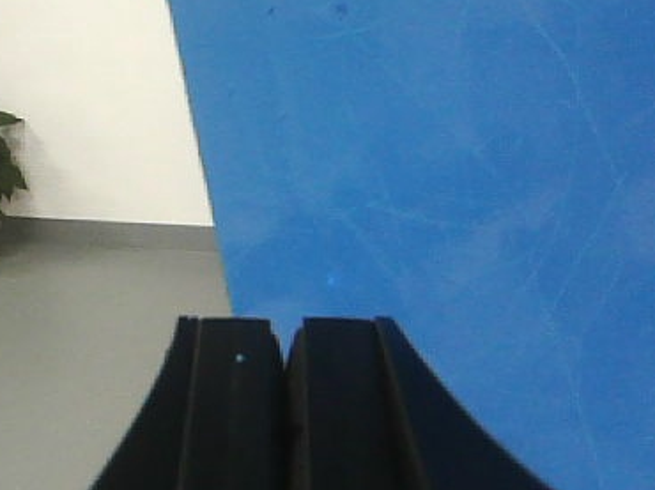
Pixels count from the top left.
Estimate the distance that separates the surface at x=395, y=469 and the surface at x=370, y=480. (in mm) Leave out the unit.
3
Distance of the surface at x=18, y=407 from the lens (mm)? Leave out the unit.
1808
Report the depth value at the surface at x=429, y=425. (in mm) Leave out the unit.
94
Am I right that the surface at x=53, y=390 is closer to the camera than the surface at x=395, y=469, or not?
No.
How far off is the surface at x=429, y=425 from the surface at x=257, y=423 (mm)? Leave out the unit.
18
